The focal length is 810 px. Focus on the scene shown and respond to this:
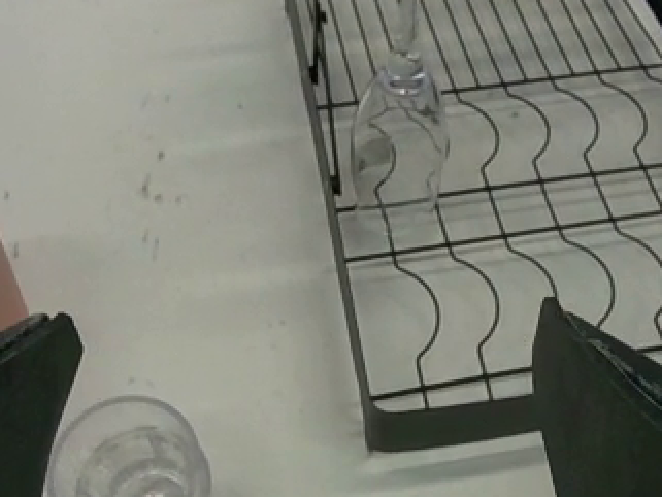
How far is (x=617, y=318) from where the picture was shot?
18.93 inches

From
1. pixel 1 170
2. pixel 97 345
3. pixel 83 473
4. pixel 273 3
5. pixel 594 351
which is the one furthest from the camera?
pixel 273 3

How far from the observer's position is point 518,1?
64.3cm

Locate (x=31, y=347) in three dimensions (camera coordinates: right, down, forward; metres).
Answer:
(-0.048, 0.016, 0.129)

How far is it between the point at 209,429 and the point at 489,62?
0.339m

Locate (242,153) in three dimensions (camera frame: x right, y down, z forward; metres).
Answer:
(-0.062, -0.066, 0.564)

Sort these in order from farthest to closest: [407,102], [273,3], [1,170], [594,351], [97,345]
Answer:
[273,3]
[1,170]
[97,345]
[407,102]
[594,351]

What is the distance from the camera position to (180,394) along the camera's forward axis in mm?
464

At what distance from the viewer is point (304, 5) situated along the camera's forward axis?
62.8cm

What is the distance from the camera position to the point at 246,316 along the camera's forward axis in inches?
19.41

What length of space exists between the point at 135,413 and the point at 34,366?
24.7 centimetres

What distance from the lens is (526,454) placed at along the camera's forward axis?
44.3 centimetres

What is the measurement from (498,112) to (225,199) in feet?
0.659

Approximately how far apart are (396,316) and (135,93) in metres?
0.269

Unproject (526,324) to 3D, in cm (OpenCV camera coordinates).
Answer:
(11.6, 4.5, 47.6)

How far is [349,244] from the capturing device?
50.7 centimetres

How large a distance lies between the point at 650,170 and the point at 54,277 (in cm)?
39.8

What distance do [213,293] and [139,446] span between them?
14.0cm

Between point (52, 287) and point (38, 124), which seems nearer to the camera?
point (52, 287)

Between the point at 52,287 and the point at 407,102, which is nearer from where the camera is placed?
the point at 407,102

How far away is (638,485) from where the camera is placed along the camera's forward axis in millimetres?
101

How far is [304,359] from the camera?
476 millimetres

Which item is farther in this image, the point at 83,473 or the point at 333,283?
the point at 333,283
